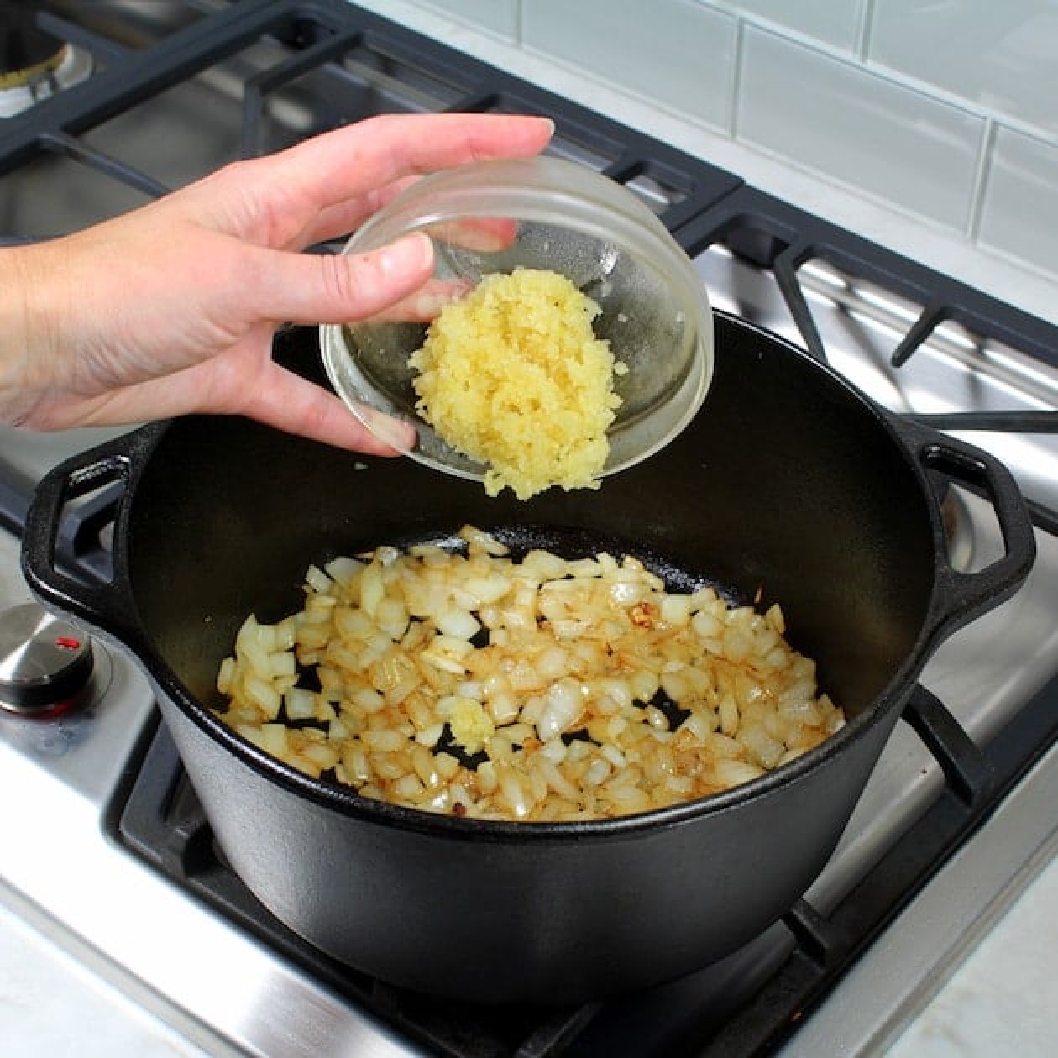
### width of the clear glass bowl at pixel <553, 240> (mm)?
112

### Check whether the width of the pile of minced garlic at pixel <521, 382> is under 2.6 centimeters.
no

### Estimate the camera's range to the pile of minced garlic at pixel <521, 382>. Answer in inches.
27.5

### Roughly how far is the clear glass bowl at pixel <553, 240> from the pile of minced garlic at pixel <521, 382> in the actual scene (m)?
0.044

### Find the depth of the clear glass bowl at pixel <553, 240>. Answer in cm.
71.1

